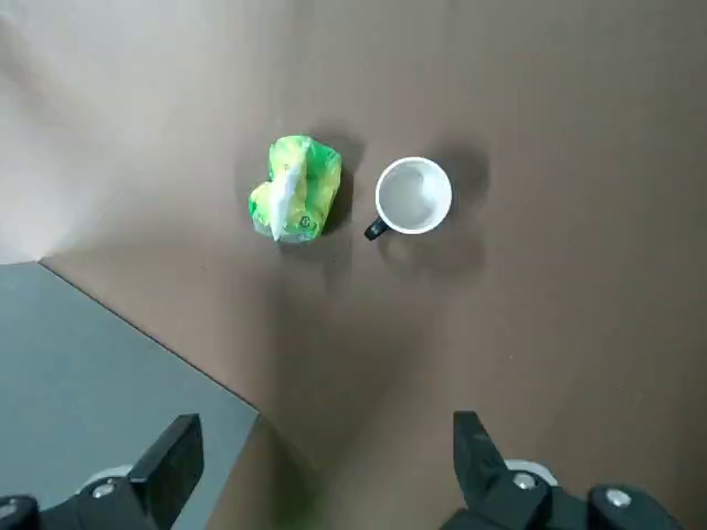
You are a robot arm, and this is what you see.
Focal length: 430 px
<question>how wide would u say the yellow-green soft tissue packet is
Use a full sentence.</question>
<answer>The yellow-green soft tissue packet has a width of 0.088 meters.</answer>
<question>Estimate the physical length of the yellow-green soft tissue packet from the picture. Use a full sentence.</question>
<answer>The object referred to as the yellow-green soft tissue packet is roughly 0.140 meters long.</answer>
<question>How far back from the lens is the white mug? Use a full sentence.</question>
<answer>The z-distance from the camera to the white mug is 0.612 meters.</answer>
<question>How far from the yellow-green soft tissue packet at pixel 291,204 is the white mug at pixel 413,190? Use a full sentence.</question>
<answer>In the real scene, the white mug at pixel 413,190 and the yellow-green soft tissue packet at pixel 291,204 are separated by 0.182 meters, point to point.</answer>
